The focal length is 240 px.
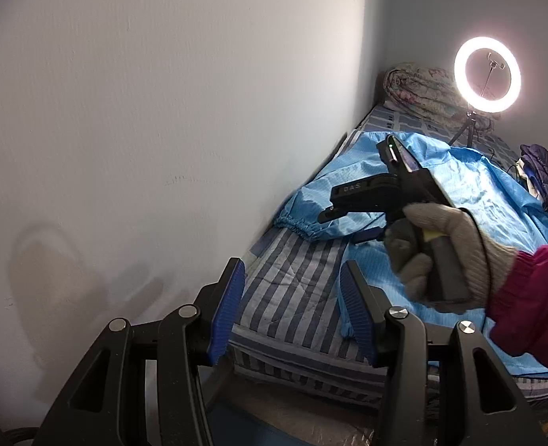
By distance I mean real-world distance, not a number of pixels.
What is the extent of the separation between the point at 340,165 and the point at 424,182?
0.356 metres

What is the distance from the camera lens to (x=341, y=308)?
28.6 cm

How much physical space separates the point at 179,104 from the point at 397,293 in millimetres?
331

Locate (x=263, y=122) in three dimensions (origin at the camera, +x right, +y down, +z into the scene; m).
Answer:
(-0.014, -0.126, 0.290)

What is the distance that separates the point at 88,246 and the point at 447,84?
5.054ft

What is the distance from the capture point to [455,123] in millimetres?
1025

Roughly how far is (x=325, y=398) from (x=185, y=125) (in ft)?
1.215

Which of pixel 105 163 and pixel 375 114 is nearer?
pixel 105 163

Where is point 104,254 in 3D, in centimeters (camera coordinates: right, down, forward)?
(-12.2, 2.5, 14.4)

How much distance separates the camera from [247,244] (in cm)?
35.9

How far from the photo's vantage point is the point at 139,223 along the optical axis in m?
0.169

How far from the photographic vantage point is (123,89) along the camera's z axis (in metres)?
0.114

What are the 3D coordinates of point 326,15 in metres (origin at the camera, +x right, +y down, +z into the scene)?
(0.091, -0.379, 0.323)

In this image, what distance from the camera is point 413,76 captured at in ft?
3.326

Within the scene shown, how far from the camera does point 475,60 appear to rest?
45.0cm

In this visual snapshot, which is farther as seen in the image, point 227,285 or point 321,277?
point 321,277

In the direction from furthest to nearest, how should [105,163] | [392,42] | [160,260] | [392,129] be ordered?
[392,42]
[392,129]
[160,260]
[105,163]

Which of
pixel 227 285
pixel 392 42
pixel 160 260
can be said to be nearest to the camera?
pixel 227 285

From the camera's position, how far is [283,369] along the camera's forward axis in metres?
0.261

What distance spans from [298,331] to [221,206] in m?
0.170

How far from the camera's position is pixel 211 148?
0.725ft

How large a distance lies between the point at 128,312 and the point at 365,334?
7.63 inches

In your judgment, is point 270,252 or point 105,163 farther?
point 270,252
